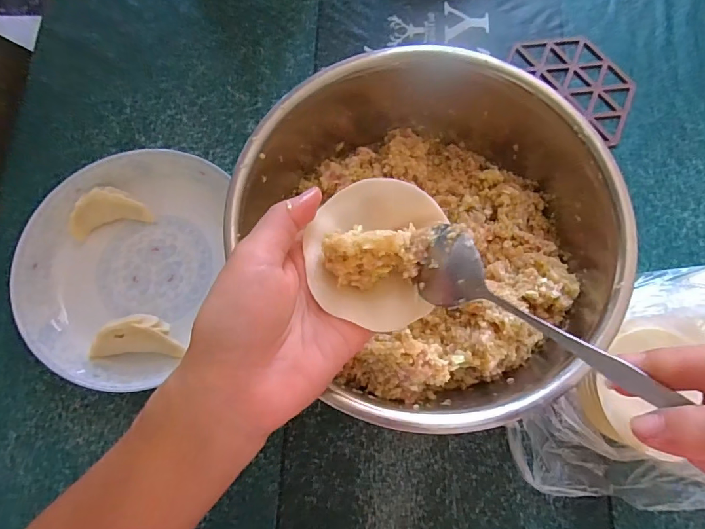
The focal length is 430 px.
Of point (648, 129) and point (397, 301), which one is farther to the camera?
point (648, 129)

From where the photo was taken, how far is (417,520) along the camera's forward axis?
32.3cm

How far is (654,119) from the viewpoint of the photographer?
0.412 metres

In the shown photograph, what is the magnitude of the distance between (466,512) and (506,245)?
206 millimetres

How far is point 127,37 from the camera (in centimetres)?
44.1

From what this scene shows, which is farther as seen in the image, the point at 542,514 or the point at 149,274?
the point at 149,274

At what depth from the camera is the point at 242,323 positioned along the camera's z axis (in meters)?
0.178

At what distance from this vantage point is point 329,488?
0.329 meters

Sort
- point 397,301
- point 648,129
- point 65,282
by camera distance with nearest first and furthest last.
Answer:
1. point 397,301
2. point 65,282
3. point 648,129

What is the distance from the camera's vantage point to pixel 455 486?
0.330 meters

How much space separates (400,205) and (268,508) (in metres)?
0.255

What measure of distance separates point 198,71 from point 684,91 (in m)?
0.484

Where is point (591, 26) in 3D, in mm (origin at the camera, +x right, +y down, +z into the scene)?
(248, -247, 443)

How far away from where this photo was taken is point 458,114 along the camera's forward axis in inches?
13.51

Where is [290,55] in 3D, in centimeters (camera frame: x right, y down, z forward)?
(-6.3, -21.2, 43.4)

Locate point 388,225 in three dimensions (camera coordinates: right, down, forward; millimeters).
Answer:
(20, -21, 235)

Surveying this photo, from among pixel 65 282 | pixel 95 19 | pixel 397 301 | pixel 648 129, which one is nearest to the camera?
pixel 397 301

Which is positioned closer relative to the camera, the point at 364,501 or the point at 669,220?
the point at 364,501

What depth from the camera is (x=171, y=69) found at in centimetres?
43.1

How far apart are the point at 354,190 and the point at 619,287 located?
6.84 inches

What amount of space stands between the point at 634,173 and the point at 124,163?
466 mm

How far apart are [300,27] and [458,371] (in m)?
0.376

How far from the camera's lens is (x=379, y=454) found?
0.336 m
